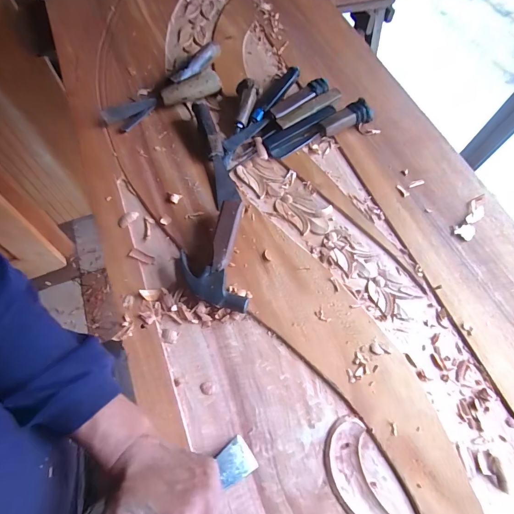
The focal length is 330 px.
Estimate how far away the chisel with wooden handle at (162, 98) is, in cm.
55.9
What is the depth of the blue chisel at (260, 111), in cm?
56.6
